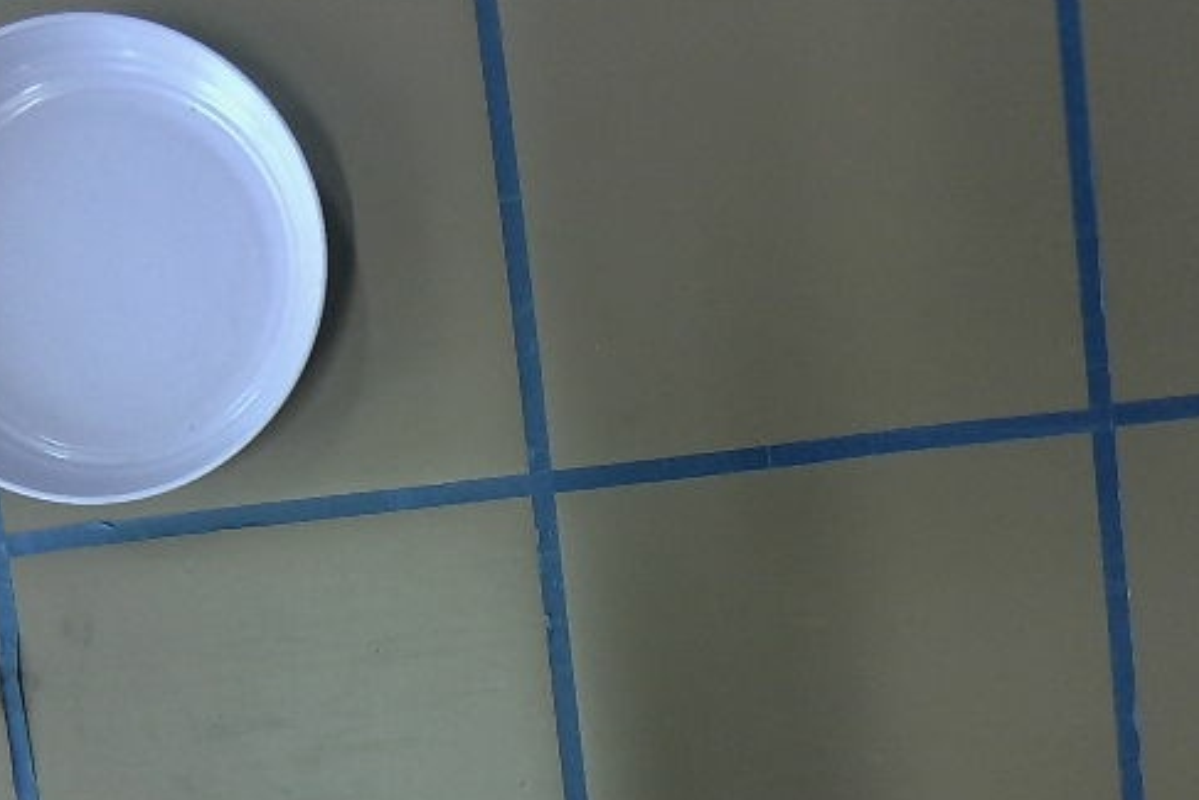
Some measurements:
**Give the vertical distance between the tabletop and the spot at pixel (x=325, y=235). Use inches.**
approx. 1 in

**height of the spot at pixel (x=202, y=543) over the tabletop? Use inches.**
approx. 0 in

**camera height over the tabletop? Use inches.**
approx. 19 in

